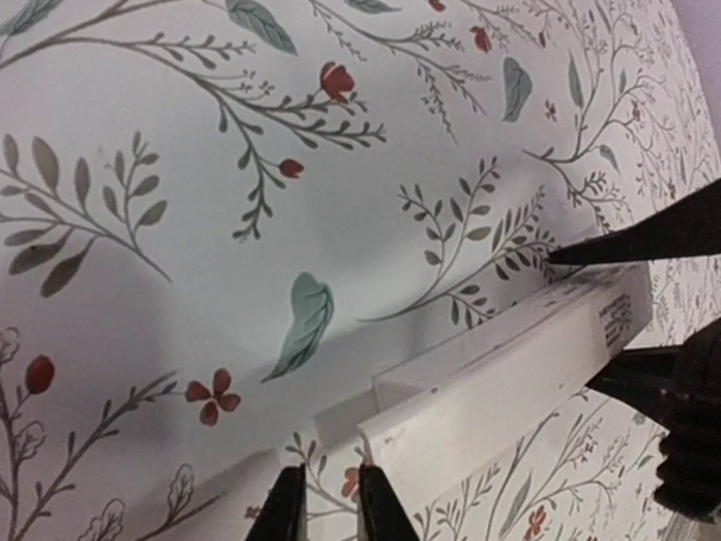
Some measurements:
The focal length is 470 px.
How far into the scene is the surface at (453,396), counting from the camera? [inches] Approx. 4.3 inches
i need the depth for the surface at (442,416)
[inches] Approx. 4.2 inches
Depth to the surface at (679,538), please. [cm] Approx. 33.2 centimeters
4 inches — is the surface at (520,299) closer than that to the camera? No
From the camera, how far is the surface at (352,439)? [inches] Approx. 4.8 inches
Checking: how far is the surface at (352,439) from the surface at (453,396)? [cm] Approx. 3.2 centimeters
